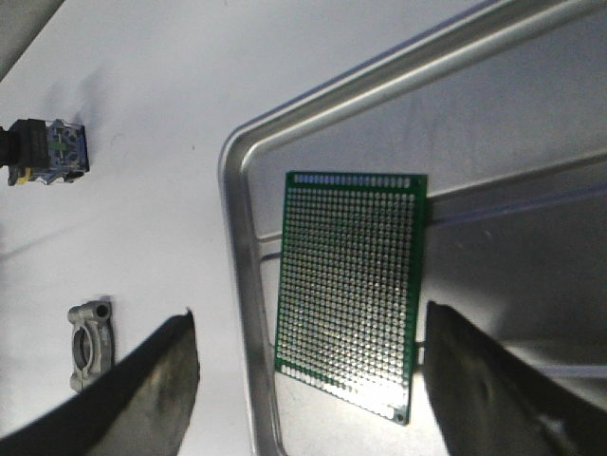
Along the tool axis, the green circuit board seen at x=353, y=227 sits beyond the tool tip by 5.2 cm.
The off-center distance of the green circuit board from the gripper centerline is 1.5 cm right.
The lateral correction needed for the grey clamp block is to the left.
